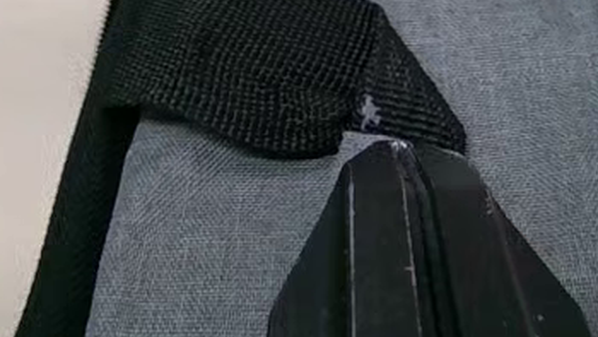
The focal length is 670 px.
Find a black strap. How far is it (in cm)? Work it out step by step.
Position in the image: (267, 57)
Edge pixels: (135, 16), (460, 125)
Size in the image = √((460 − 135)² + (125 − 16)²) = 343 px
Actual size ≈ 5.5 cm
Distance from the camera = focal length × actual size ÷ size in the image = 670 × 5.5 ÷ 343 = 10.7 cm
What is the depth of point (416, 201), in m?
0.077
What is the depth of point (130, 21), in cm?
11.1
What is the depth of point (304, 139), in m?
0.099
